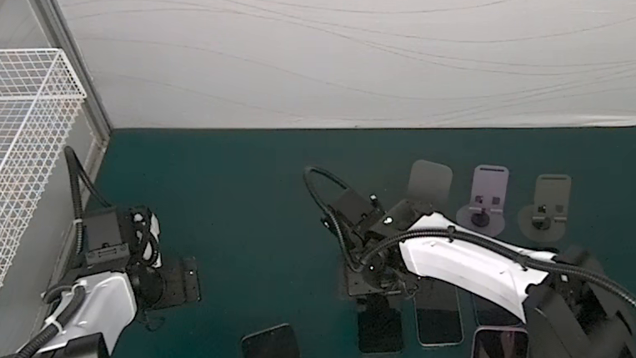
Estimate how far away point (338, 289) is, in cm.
90.6
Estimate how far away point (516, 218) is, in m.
1.106
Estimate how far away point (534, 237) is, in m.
1.091
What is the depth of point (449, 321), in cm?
96.6
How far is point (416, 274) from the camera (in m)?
0.723
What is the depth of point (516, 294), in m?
0.592
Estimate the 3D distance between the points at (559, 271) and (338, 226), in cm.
30.2
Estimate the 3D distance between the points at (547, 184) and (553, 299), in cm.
48.5
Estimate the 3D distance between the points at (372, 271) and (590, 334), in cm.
25.5
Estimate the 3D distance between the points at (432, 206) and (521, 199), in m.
0.154
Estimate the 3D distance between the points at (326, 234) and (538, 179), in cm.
39.9
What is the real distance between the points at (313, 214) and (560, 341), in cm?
36.2
